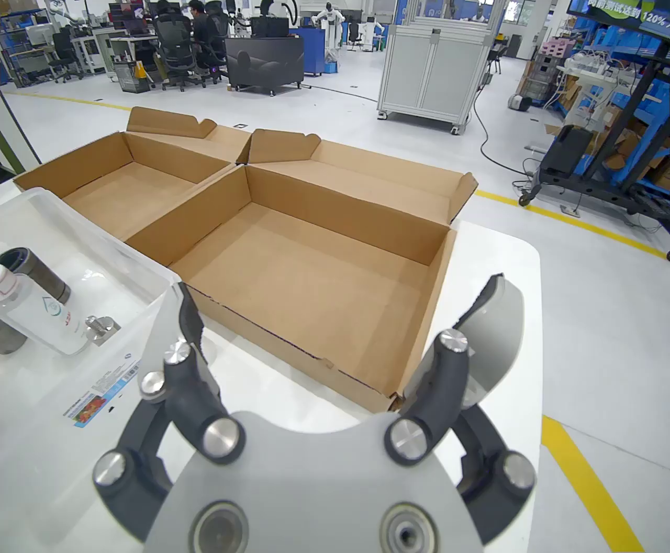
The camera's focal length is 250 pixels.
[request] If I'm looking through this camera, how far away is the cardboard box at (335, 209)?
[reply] 0.37 m
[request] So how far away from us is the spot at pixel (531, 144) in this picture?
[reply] 2.44 m
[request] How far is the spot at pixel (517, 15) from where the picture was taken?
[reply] 4.54 m
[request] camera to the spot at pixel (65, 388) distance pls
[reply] 0.16 m
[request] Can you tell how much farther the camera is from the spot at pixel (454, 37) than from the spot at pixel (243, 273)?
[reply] 1.82 m
